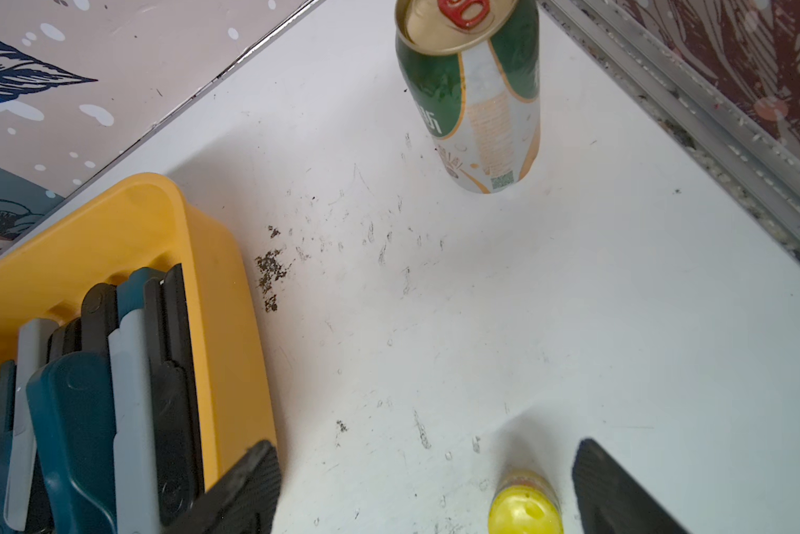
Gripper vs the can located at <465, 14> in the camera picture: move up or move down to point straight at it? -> up
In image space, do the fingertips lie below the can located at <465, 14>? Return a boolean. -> true
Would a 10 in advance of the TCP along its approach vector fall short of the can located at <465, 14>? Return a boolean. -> false
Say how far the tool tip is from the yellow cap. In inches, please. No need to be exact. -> 4 in
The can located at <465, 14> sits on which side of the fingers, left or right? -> right
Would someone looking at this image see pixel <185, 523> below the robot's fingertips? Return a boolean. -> true
